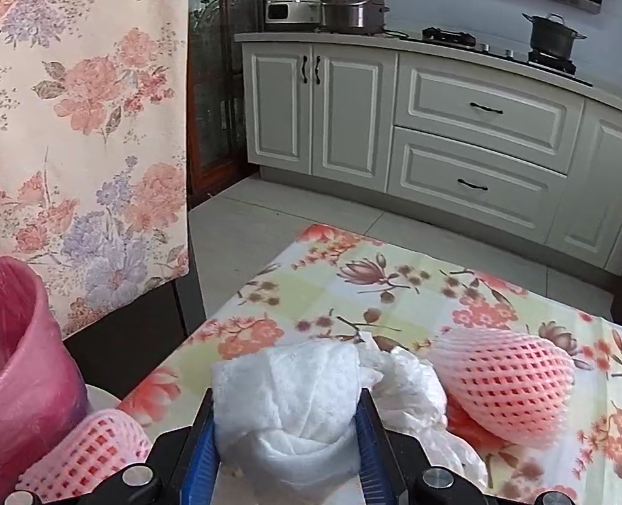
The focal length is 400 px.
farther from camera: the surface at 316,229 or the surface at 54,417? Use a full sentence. For the surface at 316,229 versus the surface at 54,417, the deeper object is the surface at 316,229.
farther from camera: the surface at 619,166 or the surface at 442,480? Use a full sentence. For the surface at 619,166 versus the surface at 442,480, the deeper object is the surface at 619,166.
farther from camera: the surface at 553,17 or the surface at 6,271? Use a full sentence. For the surface at 553,17 versus the surface at 6,271, the deeper object is the surface at 553,17.
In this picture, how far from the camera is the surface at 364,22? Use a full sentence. The distance between the camera and the surface at 364,22 comes out to 62.4 inches.
